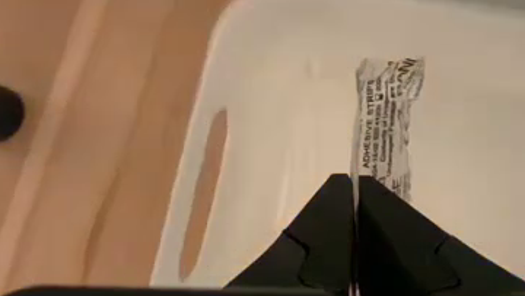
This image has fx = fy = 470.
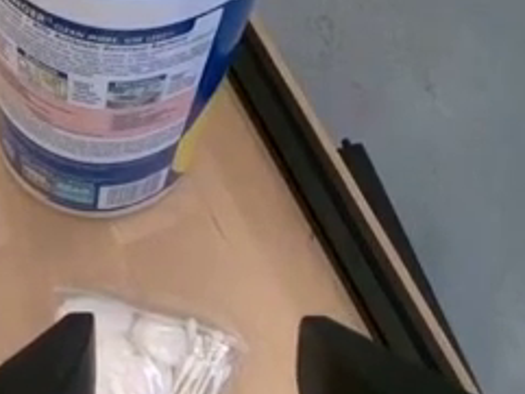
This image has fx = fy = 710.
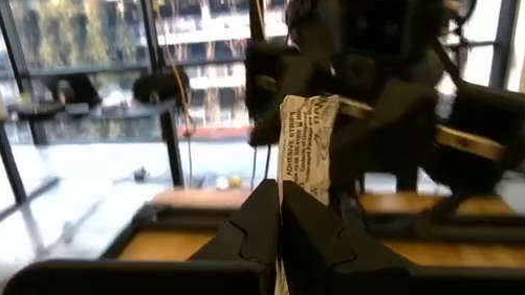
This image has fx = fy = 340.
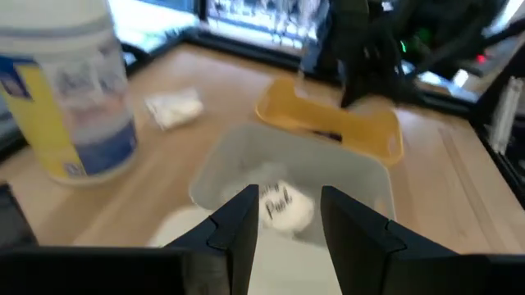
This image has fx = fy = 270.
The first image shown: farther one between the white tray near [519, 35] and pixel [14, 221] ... Pixel [14, 221].
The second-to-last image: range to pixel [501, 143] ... 7.5 inches.
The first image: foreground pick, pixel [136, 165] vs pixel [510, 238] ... Pixel [510, 238].
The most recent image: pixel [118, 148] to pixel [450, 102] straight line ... 27.7 inches.
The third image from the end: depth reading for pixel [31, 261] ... 13.3 inches.
